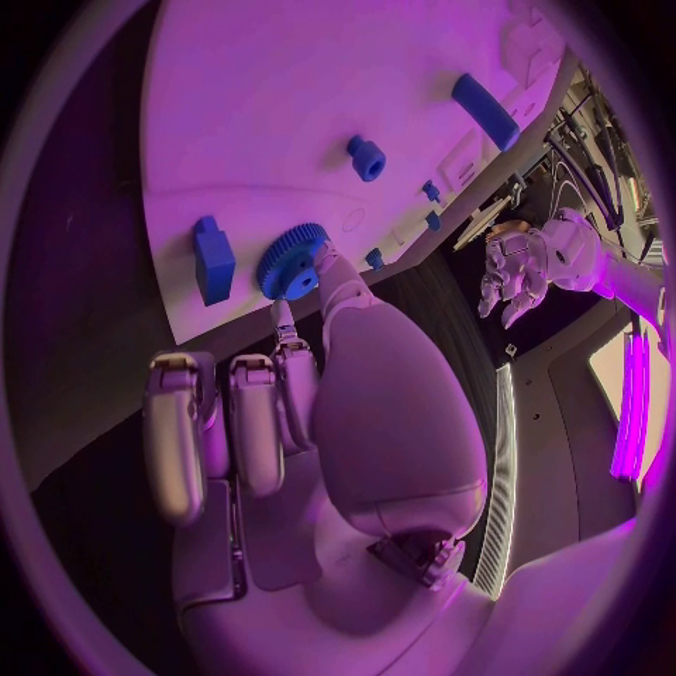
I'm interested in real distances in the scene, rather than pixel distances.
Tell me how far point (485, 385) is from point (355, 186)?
7.620 feet

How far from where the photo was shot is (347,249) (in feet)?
0.609

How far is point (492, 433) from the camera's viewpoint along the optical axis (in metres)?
1.416

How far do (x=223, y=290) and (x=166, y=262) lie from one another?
0.107ft

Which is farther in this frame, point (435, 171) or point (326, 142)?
point (435, 171)

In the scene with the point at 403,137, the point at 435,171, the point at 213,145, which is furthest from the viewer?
the point at 435,171

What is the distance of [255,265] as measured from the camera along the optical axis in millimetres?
116

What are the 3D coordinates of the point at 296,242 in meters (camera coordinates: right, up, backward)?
(-0.022, 0.046, -0.109)

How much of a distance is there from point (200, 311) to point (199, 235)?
69 millimetres

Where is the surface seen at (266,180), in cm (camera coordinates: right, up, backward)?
(-2.8, 5.4, -6.8)

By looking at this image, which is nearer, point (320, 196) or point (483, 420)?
point (320, 196)

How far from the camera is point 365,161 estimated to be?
66 millimetres

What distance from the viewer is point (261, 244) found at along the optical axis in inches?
4.06

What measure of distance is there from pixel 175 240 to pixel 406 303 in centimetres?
102.6

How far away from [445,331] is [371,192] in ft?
4.579

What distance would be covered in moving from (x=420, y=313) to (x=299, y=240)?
42.79 inches

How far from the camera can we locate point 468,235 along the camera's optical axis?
126.7 cm

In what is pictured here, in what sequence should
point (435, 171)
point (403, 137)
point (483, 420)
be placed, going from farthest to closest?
point (483, 420) → point (435, 171) → point (403, 137)

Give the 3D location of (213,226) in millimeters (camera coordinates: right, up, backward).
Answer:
(-50, 38, -65)

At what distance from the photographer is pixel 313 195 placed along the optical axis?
0.093 meters

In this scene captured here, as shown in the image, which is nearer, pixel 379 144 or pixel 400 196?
pixel 379 144

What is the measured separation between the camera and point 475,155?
141mm

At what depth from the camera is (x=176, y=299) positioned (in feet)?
0.287
